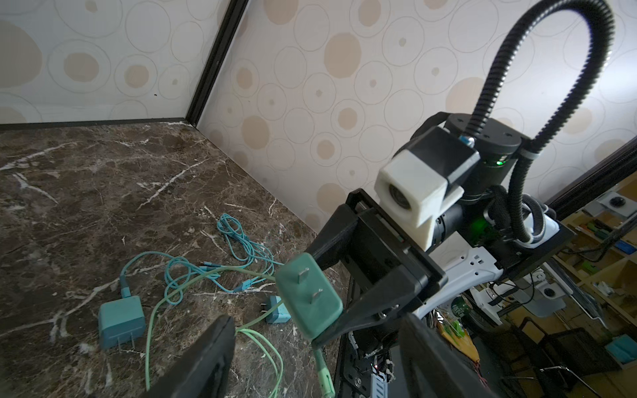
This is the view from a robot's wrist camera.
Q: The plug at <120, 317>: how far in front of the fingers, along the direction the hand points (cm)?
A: 12.3 cm more.
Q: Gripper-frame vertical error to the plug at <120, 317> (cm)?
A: The gripper should go 16.2 cm down.
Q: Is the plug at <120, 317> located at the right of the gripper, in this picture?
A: nope
